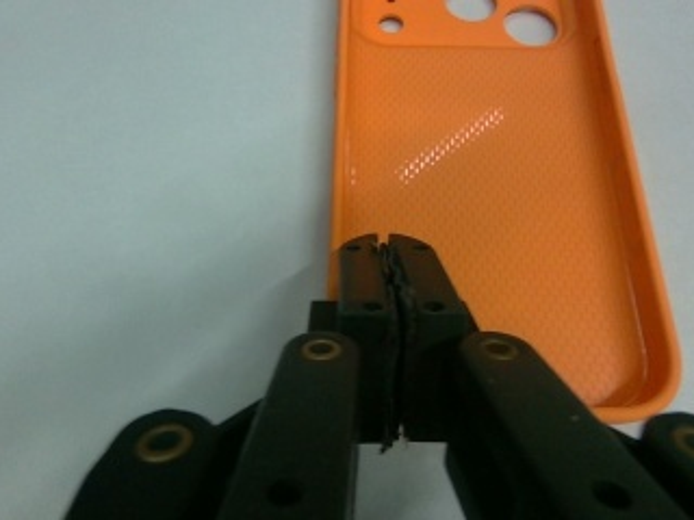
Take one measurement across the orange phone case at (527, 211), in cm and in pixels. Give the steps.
Physical size: about 7.8 cm
Opposite edges: (332, 211), (647, 211)
Apparent size = 647 - 332 = 315 px
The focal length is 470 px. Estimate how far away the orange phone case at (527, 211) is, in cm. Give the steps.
Depth = focal length * physical size / apparent size = 470 * 7.8 / 315 = 11.6 cm
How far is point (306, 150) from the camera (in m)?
0.132
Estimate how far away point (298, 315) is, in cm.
11.4
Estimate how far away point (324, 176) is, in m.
0.129
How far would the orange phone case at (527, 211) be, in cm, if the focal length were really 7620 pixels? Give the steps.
Depth = focal length * physical size / apparent size = 7620 * 7.8 / 315 = 188.7 cm
